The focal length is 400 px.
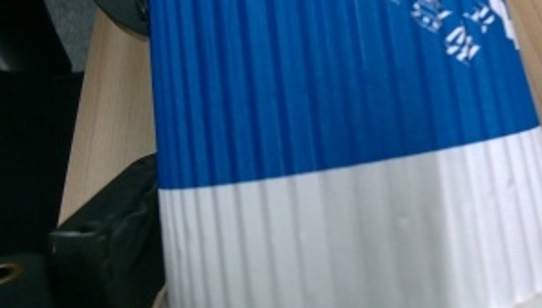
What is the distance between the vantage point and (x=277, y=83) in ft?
0.166

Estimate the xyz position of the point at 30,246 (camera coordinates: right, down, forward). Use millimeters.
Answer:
(-109, 42, 194)

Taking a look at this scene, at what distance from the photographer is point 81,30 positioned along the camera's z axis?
3.569 feet

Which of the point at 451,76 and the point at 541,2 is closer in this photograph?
the point at 451,76

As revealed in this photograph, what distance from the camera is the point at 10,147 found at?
8.93 inches

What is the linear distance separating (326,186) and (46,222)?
197 millimetres

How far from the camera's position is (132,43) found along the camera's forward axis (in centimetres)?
21.9

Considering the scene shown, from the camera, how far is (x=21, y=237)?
19.6 cm

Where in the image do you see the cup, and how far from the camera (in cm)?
(339,151), 4.9 cm

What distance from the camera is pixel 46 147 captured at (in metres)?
0.242

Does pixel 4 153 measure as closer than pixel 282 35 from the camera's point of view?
No

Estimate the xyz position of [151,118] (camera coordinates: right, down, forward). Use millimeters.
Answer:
(-57, -17, 198)

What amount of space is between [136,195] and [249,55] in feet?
0.119

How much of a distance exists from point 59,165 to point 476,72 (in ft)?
0.778

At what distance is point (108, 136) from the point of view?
0.640 feet

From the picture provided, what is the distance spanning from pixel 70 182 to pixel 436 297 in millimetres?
177

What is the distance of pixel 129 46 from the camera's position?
0.218m
